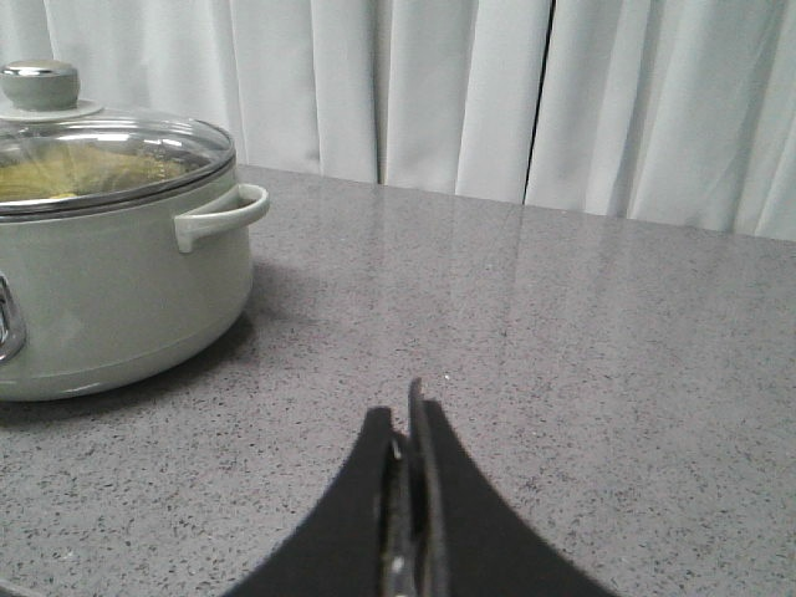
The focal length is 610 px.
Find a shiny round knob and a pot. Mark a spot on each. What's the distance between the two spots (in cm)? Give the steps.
Shiny round knob: pixel (40, 86), depth ≈ 39.5 cm
Pot: pixel (126, 210), depth ≈ 35.5 cm
Offset across the image ≈ 11.0 cm
Depth offset = 39.5 − 35.5 = 4.0 cm
Total distance = √(offset across the image² + depth offset²) = √(11.0² + 4.0²) = 11.7 cm
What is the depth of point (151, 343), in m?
0.40
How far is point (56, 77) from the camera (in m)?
0.40
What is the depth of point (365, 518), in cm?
7.6
